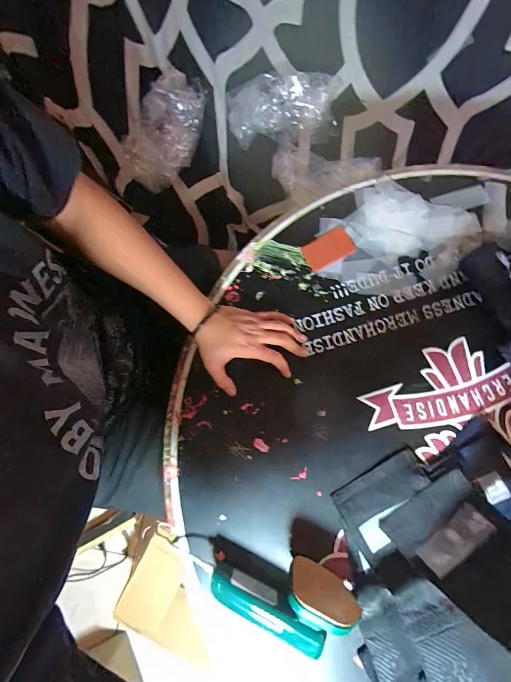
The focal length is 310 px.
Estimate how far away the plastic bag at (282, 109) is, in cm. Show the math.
Edge pixels: (226, 102), (336, 97)
Physical size ≈ 31.1 cm
Size in the image = √((336 - 226)² + (102 - 97)²) = 110 px
Distance = focal length · physical size / size in the image = 310 · 31.1 / 110 = 87.6 cm
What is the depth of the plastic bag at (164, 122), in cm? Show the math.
Edge pixels: (196, 78), (148, 189)
Physical size ≈ 35.5 cm
Size in the image = √((196 - 148)² + (189 - 78)²) = 121 px
Distance = focal length · physical size / size in the image = 310 · 35.5 / 121 = 91.0 cm
